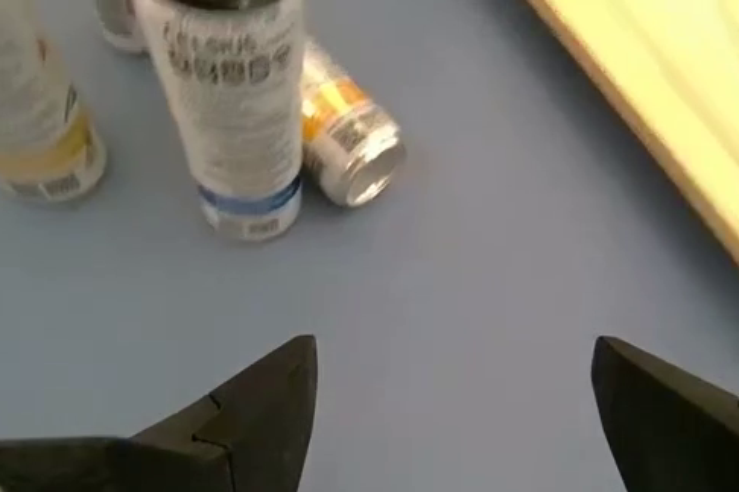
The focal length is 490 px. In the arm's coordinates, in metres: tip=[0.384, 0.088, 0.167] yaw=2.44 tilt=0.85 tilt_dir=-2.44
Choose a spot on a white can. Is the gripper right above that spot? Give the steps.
White can: at (228, 52)
Spot straight below the gripper: (380, 454)
Error right in the picture: about -0.071 m
Error up in the picture: about 0.105 m
Picture right, in the arm's axes = (cos(yaw), sin(yaw)) = (cos(2.44), sin(2.44)) = (-0.764, 0.645)
Picture up, in the arm's axes = (-sin(yaw), cos(yaw)) = (-0.645, -0.764)
Move = error right * picture right + error up * picture up = -0.071 * (-0.764, 0.645) + 0.105 * (-0.645, -0.764) = (-0.013, -0.126) m
New position = tip + move = (0.384, 0.088) + (-0.013, -0.126) = (0.371, -0.038) m
Distance to move = sqrt((-0.013)^2 + (-0.126)^2) = 0.127 m
Lined up (within 0.02 m)? 0.127 >= 0.02, so no
